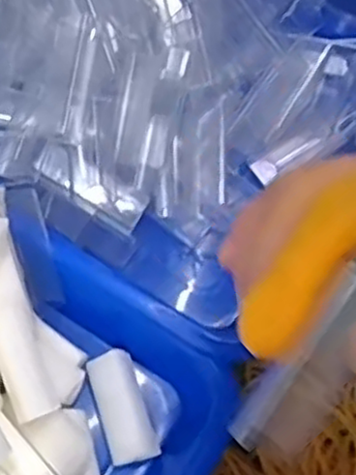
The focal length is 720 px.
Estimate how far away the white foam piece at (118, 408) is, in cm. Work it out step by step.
Edge pixels: (105, 352), (139, 462)
True size ≈ 4.9 cm
Apparent size = √((139 - 105)² + (462 - 352)²) = 115 px
Distance = focal length × true size / apparent size = 720 × 4.9 / 115 = 30.7 cm
